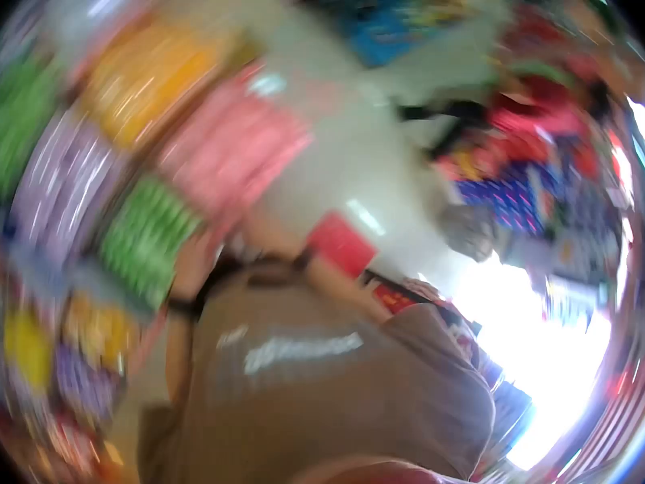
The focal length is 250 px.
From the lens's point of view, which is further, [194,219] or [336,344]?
[194,219]

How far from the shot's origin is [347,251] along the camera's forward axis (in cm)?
156.7

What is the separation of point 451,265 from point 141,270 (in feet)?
8.975

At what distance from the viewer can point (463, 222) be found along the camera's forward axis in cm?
192.4

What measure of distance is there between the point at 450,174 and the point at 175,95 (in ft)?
6.066

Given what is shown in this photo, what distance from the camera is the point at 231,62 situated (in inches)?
18.98

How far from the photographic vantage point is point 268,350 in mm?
270

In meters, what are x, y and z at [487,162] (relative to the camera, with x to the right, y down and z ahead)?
(1.155, -0.544, 1.376)

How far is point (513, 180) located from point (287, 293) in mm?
1778

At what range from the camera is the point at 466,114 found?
3.921ft

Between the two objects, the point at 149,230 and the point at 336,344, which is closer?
the point at 336,344

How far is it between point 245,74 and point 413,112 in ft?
4.263

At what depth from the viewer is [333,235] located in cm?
142.6

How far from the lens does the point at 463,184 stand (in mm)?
1687

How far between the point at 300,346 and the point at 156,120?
0.487 meters

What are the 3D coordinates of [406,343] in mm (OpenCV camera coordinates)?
(105, 127, 277)

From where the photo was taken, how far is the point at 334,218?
1.455 m

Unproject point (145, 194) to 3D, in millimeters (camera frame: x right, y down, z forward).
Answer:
(-427, -112, 476)

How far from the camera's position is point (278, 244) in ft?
7.280

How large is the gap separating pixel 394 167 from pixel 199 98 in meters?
1.760
